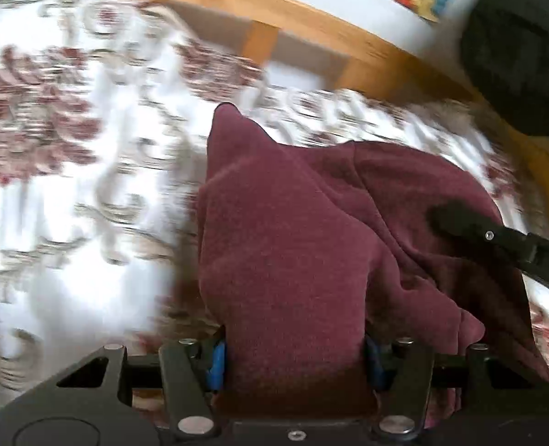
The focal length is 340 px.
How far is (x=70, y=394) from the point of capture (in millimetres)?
63

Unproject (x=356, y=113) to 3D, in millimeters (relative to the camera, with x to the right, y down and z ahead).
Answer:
(130, -179, 524)

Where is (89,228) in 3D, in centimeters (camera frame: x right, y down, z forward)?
(-15.6, 0.2, 25.8)

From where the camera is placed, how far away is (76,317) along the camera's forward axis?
0.199m

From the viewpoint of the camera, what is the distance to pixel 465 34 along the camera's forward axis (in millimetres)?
391

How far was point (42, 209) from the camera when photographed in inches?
9.35

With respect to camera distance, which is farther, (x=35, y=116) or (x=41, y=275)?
(x=35, y=116)

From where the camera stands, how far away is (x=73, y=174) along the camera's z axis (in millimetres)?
278

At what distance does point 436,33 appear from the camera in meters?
0.582

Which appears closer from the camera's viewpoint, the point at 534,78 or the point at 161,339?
the point at 161,339

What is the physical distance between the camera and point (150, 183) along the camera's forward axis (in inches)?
12.31

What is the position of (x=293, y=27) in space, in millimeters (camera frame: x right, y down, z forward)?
(25, -320, 493)

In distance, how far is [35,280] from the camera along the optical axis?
0.663ft

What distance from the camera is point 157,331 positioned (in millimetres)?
221

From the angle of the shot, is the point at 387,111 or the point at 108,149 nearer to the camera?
the point at 108,149

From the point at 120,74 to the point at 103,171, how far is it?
0.154 m

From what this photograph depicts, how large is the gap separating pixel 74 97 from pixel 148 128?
0.096 meters

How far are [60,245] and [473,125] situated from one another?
0.611 metres

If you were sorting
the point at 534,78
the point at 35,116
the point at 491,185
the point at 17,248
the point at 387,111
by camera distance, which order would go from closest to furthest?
the point at 17,248, the point at 35,116, the point at 534,78, the point at 491,185, the point at 387,111

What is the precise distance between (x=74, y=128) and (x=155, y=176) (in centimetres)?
10.6

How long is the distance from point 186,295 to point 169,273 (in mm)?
23

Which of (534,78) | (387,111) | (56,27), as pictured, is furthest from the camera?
(387,111)

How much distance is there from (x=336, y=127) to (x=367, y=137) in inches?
1.91
